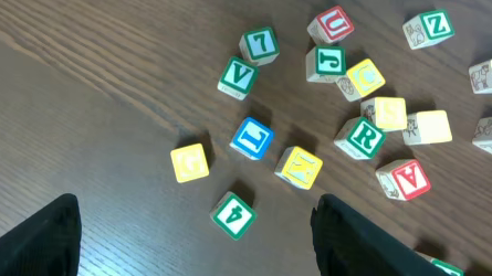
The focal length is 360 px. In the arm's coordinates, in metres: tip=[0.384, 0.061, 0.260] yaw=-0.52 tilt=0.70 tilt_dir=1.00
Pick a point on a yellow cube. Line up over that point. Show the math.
Yellow cube: pixel (189, 165)
Spot straight below the gripper: (180, 187)
Error right in the picture ≈ 0.007 m
Error up in the picture ≈ 0.021 m
Picture right, in the arm's axes = (cos(yaw), sin(yaw)) = (cos(-0.52), sin(-0.52)) = (0.868, -0.497)
Picture up, in the arm's axes = (-sin(yaw), cos(yaw)) = (0.497, 0.868)
Move = error right × picture right + error up × picture up = 0.007 × (0.868, -0.497) + 0.021 × (0.497, 0.868) = (0.017, 0.015) m
Target = tip + move = (0.384, 0.061) + (0.017, 0.015) = (0.401, 0.076) m
Length of the move = √(0.017² + 0.015²) = 0.023 m
Already lined up (within 0.02 m)? 0.023 ≥ 0.02, so no
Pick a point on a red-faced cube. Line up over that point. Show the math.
Red-faced cube: pixel (401, 176)
Spot straight below the gripper: (180, 187)
Error right in the picture ≈ 0.205 m
Error up in the picture ≈ 0.012 m
Picture right, in the arm's axes = (cos(yaw), sin(yaw)) = (cos(-0.52), sin(-0.52)) = (0.868, -0.497)
Picture up, in the arm's axes = (-sin(yaw), cos(yaw)) = (0.497, 0.868)
Move = error right × picture right + error up × picture up = 0.205 × (0.868, -0.497) + 0.012 × (0.497, 0.868) = (0.184, -0.091) m
Target = tip + move = (0.384, 0.061) + (0.184, -0.091) = (0.568, -0.030) m
Length of the move = √(0.184² + (-0.091)²) = 0.205 m
Already lined up (within 0.02 m)? 0.205 ≥ 0.02, so no
